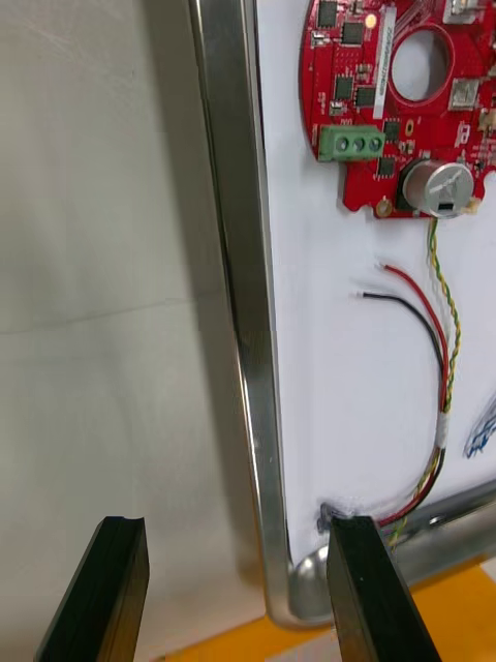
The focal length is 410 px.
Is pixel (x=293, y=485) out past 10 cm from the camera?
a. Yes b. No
a.
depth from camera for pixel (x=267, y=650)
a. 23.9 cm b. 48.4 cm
a.
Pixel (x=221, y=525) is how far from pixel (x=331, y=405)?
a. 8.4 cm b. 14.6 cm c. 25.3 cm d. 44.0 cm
a.
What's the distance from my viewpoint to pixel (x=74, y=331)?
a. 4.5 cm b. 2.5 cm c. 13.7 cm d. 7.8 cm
c.
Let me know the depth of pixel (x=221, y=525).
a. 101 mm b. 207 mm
b.
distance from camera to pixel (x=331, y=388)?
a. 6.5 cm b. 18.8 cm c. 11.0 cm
b.
